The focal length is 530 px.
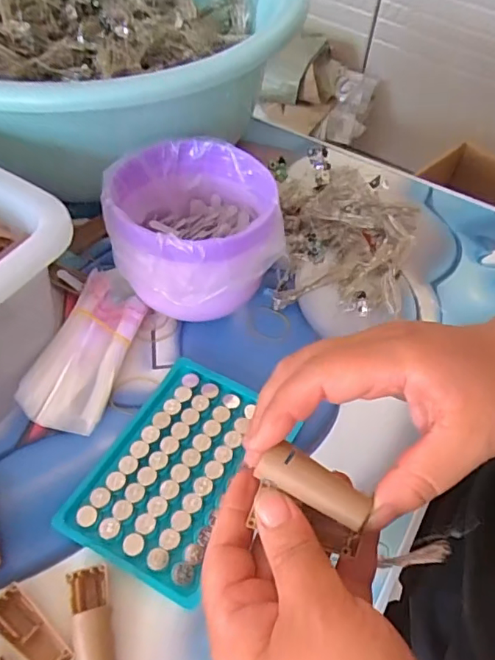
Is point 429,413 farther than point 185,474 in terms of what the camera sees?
No

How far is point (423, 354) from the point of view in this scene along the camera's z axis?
216 mm

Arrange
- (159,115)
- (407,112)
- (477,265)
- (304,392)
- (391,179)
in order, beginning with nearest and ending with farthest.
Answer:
(304,392) → (159,115) → (477,265) → (391,179) → (407,112)

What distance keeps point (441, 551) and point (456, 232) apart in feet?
1.016

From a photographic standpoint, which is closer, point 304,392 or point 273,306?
point 304,392

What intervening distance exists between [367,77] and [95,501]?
1.005 meters

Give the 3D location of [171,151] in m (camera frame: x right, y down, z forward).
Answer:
(-0.052, -0.122, 0.373)

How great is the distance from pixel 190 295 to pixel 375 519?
181mm

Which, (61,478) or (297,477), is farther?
(61,478)

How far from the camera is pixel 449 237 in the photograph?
1.511 ft

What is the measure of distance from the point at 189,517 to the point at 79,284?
7.86 inches

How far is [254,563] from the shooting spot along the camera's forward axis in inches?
8.63

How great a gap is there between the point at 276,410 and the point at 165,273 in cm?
14.4

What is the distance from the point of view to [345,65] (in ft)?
3.418

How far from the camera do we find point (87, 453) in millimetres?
321

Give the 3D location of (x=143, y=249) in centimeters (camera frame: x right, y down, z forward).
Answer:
(-6.2, -4.7, 32.0)

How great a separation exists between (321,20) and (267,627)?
1.082m

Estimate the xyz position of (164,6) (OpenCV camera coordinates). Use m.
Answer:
(-0.084, -0.327, 0.563)

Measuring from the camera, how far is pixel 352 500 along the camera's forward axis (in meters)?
0.216

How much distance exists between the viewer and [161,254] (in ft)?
1.044

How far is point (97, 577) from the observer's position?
0.270 meters

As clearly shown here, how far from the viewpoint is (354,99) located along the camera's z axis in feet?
3.288

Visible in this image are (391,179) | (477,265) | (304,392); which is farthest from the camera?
(391,179)
